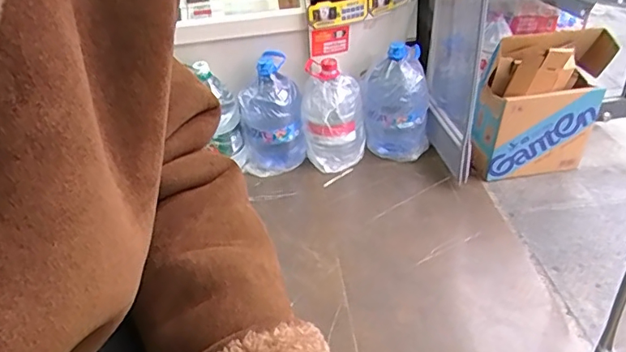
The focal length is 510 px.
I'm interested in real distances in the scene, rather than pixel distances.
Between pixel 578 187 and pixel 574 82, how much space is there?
36.2cm

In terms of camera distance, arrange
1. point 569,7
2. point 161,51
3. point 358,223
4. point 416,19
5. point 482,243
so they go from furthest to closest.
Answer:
point 416,19 → point 569,7 → point 358,223 → point 482,243 → point 161,51

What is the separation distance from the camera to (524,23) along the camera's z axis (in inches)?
87.53

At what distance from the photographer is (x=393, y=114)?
1.888m

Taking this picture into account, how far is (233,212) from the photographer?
13.88 inches

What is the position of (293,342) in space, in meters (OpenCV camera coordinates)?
(-0.011, 0.095, 0.290)

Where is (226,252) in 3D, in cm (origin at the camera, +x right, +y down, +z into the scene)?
(-5.6, 5.0, 33.3)

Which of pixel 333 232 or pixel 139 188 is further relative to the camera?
pixel 333 232

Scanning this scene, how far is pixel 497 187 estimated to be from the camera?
1.783 metres

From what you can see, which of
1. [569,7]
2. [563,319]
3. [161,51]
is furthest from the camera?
[569,7]

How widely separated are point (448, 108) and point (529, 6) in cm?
66.4

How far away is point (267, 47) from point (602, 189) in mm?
1254

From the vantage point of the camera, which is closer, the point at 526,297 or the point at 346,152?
the point at 526,297

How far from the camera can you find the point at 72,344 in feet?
0.610

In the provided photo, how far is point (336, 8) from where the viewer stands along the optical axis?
1752 mm

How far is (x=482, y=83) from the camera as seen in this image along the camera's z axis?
1716mm

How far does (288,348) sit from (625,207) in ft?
5.457

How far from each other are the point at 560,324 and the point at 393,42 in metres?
1.045

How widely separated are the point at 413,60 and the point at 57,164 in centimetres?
175.4

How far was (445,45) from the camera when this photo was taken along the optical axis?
1.830 metres

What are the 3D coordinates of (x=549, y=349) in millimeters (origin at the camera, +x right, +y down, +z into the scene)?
(610, 449, 1319)

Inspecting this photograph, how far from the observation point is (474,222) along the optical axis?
1687 millimetres
